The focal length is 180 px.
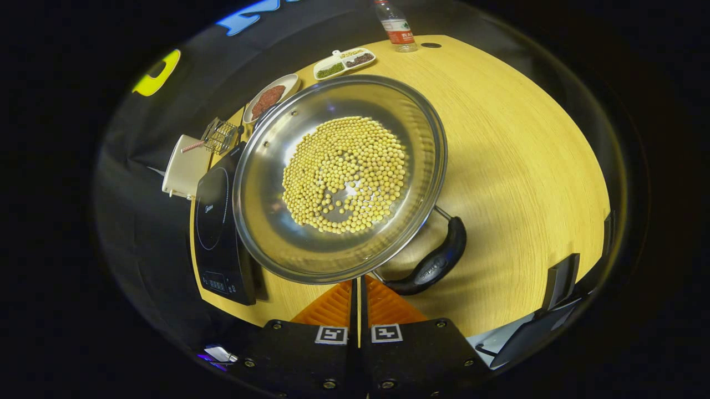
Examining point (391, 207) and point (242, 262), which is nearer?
point (391, 207)

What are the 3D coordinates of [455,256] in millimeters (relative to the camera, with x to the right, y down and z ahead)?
(88, 53, 134)

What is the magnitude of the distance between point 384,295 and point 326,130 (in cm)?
23.9

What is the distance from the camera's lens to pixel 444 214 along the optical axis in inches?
6.59

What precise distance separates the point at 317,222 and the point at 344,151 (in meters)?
0.107

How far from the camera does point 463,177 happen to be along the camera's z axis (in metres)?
0.179

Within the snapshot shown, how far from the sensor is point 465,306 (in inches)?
5.44

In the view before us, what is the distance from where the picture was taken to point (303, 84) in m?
0.368

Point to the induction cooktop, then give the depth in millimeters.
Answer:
(213, 221), 273 millimeters

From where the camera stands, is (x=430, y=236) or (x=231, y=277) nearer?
(x=430, y=236)

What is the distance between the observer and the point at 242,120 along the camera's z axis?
16.49 inches

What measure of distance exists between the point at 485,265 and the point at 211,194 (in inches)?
19.56

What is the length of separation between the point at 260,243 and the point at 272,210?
0.190 ft

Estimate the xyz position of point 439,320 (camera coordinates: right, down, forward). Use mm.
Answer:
(42, 66, 63)

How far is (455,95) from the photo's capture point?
0.203 meters

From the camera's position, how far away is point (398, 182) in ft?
0.611

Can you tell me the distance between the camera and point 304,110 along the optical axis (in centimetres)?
22.6

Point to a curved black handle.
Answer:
[435, 263]

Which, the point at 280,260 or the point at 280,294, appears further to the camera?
the point at 280,294
